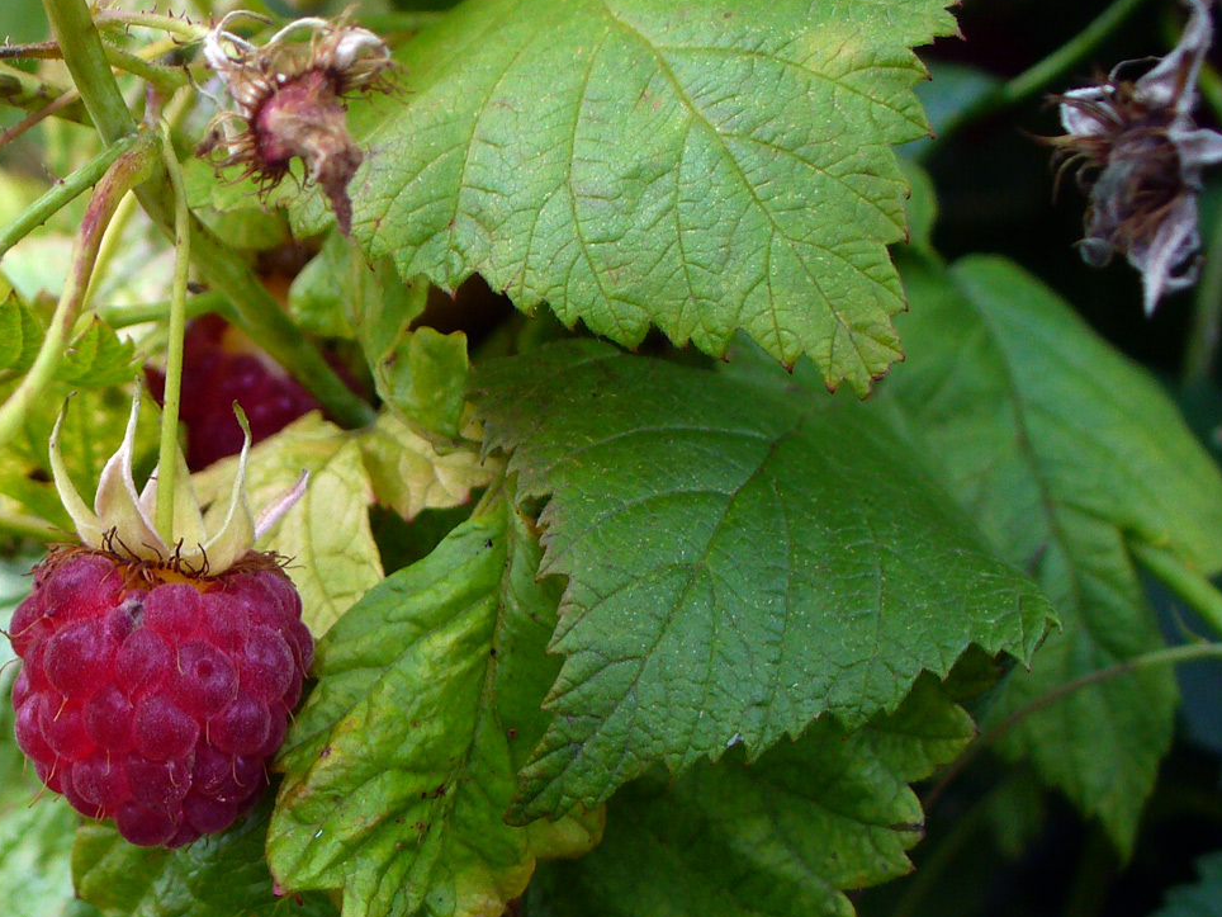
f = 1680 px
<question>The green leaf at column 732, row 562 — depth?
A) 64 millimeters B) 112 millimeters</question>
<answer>B)</answer>
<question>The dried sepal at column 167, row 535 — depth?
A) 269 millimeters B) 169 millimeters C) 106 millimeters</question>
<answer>C)</answer>
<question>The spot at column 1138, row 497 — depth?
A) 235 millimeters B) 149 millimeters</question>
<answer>B)</answer>
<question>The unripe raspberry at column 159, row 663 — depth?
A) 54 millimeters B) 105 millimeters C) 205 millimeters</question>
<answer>B)</answer>
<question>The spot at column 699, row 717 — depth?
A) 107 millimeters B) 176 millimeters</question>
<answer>A)</answer>
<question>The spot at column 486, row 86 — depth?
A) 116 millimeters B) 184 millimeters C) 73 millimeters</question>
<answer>A)</answer>
